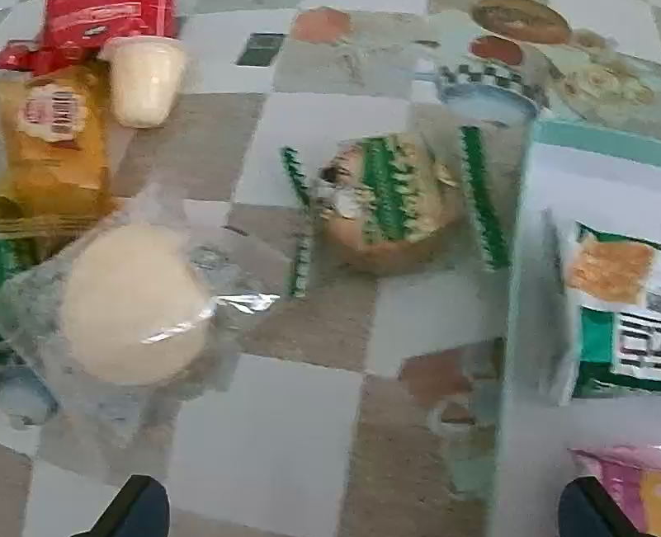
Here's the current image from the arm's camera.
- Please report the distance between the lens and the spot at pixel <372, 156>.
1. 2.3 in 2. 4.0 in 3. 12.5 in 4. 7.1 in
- 4
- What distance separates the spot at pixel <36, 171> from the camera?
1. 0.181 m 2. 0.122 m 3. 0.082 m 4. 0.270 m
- 1
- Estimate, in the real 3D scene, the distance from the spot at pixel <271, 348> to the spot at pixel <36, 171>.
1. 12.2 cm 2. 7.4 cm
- 1
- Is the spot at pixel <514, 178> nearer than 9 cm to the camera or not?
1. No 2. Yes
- 1
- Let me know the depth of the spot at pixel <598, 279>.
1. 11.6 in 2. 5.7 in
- 2
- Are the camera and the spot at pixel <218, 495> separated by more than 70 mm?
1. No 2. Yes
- 2
